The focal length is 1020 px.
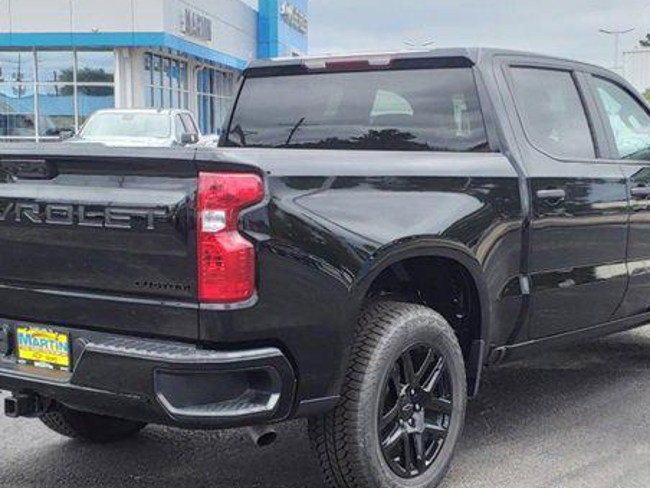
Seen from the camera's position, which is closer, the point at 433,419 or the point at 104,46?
the point at 433,419

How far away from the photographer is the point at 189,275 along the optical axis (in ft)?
11.5

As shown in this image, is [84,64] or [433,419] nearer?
[433,419]

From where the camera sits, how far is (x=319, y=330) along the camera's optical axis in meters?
3.74

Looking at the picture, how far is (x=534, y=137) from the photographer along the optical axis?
499cm

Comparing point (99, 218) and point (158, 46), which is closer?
point (99, 218)

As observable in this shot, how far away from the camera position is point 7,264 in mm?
3941

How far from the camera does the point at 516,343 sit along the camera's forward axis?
191 inches

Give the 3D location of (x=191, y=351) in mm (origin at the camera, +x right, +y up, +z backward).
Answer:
(-453, -368, -3468)

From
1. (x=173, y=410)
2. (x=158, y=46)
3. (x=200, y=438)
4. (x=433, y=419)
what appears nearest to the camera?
(x=173, y=410)

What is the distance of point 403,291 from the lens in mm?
4529

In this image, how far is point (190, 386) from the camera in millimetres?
3485

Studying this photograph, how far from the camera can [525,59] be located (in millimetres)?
5145

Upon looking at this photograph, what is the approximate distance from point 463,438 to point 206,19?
30.7 meters

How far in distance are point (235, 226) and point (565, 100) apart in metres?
2.56

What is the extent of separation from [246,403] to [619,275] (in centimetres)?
266

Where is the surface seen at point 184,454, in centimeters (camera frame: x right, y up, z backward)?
(-68, -102, -494)

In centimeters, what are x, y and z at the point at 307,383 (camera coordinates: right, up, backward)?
(-7, -51, -371)

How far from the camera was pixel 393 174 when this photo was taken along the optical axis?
4.09 meters

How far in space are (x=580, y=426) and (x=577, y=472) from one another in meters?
0.79

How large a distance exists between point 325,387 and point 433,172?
106 centimetres

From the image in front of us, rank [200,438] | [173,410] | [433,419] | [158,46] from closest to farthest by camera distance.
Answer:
[173,410] < [433,419] < [200,438] < [158,46]

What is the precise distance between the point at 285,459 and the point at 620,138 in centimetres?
257
